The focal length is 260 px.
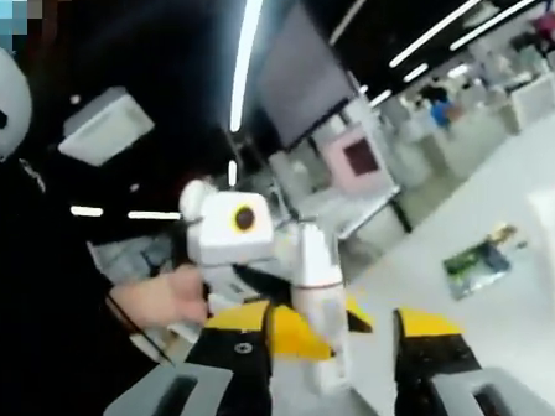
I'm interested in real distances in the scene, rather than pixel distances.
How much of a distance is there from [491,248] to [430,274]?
0.466 ft

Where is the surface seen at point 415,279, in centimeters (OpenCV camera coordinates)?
(28.9, 16.1, 49.6)

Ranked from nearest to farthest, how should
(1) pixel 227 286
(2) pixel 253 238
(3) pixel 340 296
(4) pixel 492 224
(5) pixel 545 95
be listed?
(3) pixel 340 296
(1) pixel 227 286
(2) pixel 253 238
(4) pixel 492 224
(5) pixel 545 95

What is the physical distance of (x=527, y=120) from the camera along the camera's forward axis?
1.069 m

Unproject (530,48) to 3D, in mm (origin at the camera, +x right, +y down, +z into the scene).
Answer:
(3691, -2424, 1976)

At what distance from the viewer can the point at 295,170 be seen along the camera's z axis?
5023 mm

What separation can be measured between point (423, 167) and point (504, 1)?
3.316m

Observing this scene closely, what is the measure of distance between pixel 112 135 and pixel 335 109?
246.8 centimetres

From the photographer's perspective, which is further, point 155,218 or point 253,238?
point 155,218

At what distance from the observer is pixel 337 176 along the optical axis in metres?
1.034

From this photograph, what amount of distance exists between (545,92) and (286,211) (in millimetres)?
1957

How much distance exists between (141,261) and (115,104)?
2960 mm

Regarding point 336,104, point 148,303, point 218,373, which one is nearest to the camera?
point 218,373

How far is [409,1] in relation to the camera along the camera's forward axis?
254.2 centimetres

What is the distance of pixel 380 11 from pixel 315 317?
4088 mm

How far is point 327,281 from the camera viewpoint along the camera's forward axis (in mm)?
149

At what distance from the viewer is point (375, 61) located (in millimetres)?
3975

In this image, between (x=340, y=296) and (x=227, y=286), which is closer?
(x=340, y=296)

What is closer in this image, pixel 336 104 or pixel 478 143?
pixel 336 104

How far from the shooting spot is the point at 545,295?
20.4 centimetres

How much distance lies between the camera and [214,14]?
195.9cm

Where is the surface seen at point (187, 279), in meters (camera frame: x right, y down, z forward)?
(-0.097, 0.075, 0.260)

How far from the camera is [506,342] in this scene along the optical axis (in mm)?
207
